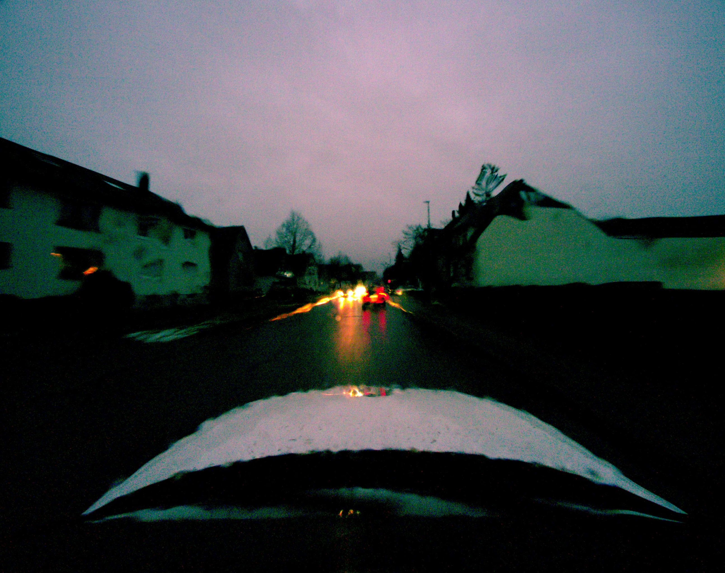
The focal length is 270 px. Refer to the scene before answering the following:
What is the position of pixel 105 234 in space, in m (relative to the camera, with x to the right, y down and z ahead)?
(-15.98, -3.04, 16.53)

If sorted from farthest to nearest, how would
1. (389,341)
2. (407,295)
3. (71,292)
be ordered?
(407,295) > (71,292) > (389,341)

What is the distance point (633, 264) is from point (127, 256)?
118 ft

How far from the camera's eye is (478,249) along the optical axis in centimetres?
2192

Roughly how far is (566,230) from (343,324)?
65.7 ft

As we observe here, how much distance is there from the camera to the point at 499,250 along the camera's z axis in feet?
71.2

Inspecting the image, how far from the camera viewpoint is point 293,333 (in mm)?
9368

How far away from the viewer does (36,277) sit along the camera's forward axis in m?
13.3

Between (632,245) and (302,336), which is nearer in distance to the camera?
(302,336)

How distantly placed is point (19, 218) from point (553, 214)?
106 feet

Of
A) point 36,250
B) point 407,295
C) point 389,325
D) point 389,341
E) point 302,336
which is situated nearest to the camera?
point 389,341

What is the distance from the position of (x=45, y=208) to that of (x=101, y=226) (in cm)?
262

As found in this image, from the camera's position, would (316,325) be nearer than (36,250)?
Yes

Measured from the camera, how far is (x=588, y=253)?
20.9 meters

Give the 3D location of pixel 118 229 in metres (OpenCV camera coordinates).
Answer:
(-15.80, -3.46, 17.21)

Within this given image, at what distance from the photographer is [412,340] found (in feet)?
24.8

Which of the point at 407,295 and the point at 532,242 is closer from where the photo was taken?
the point at 532,242

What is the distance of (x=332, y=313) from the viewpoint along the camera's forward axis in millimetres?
16340

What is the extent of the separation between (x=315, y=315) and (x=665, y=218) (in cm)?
2782

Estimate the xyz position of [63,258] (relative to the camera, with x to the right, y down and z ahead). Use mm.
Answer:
(-16245, -1392, 14468)

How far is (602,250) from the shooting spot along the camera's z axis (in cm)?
2073

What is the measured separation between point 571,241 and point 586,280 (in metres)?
3.14

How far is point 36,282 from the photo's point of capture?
13354mm
